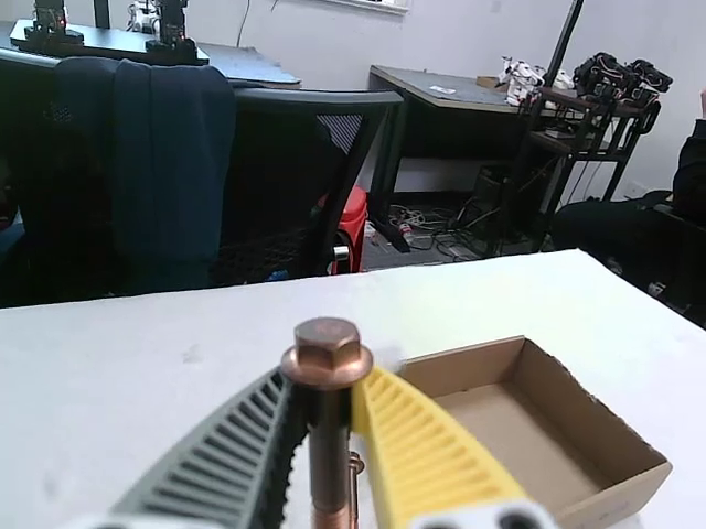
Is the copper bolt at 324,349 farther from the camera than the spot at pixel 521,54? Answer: no
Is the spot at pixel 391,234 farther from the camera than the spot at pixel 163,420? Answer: yes
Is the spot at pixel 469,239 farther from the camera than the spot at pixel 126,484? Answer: yes
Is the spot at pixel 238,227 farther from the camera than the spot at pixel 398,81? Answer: no
